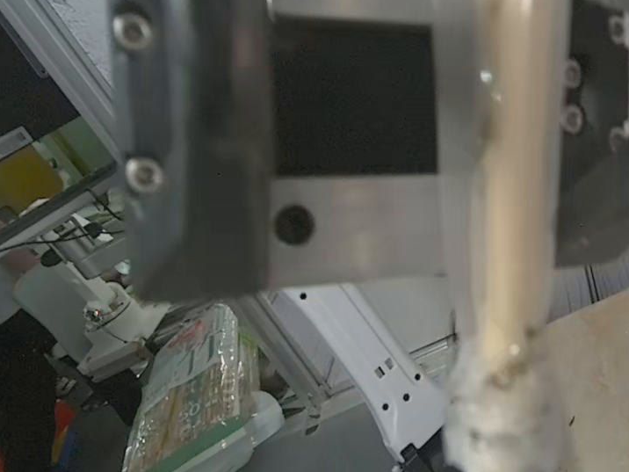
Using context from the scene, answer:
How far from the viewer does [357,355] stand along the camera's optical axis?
1.593ft

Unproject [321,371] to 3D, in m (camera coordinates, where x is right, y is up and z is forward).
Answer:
(0.019, -0.169, 0.844)

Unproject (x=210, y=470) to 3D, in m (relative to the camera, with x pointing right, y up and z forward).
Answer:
(-0.110, -0.265, 0.814)

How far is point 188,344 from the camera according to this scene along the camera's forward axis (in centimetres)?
97.0

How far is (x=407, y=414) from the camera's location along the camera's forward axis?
0.495 metres

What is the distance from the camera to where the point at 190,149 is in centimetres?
11.4

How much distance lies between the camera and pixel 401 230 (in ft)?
0.381

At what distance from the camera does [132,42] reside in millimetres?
115

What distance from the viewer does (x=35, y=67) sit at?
31.82 inches

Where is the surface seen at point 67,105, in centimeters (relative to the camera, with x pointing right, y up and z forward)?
(-27.2, 14.8, 82.7)

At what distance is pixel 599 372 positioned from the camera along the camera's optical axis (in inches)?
23.92

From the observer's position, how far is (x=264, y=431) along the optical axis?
830 mm
